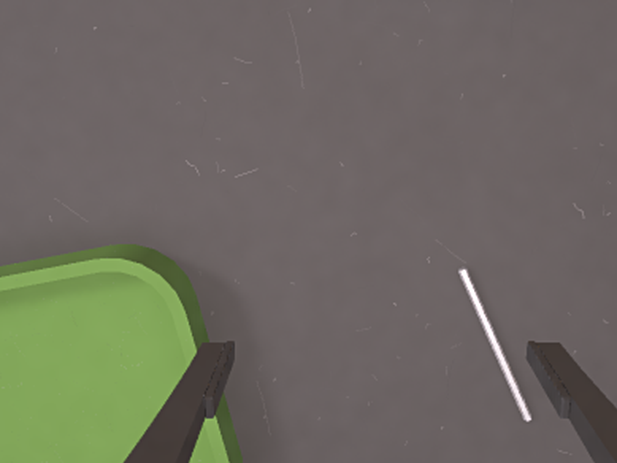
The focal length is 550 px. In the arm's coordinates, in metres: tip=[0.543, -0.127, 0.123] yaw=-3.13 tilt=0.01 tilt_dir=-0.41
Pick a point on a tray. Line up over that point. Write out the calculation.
Tray: pixel (16, 405)
Where the gripper would land: (371, 258)
Offset right in the picture ~ -0.156 m
Offset up in the picture ~ -0.068 m
Picture right, in the arm's axes = (cos(yaw), sin(yaw)) = (cos(-3.13), sin(-3.13)) = (-1.000, -0.012)
Picture up, in the arm's axes = (-sin(yaw), cos(yaw)) = (0.012, -1.000)
Move = offset right * picture right + offset up * picture up = -0.156 * (-1.000, -0.012) + (-0.068) * (0.012, -1.000) = (0.155, 0.070) m
New position = tip + move = (0.543, -0.127) + (0.155, 0.070) = (0.698, -0.057) m
Distance to move = sqrt(0.155**2 + 0.070**2) = 0.170 m
Already lined up (within 0.02 m)? 0.170 >= 0.02, so no
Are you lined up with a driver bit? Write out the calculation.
Driver bit: pixel (494, 343)
Where the gripper would land: (371, 258)
Offset right in the picture ~ 0.053 m
Offset up in the picture ~ -0.037 m
Picture right, in the arm's axes = (cos(yaw), sin(yaw)) = (cos(-3.13), sin(-3.13)) = (-1.000, -0.012)
Picture up, in the arm's axes = (-sin(yaw), cos(yaw)) = (0.012, -1.000)
Move = offset right * picture right + offset up * picture up = 0.053 * (-1.000, -0.012) + (-0.037) * (0.012, -1.000) = (-0.053, 0.036) m
New position = tip + move = (0.543, -0.127) + (-0.053, 0.036) = (0.490, -0.091) m
Distance to move = sqrt((-0.053)**2 + 0.036**2) = 0.064 m
Lined up (within 0.02 m)? 0.064 >= 0.02, so no
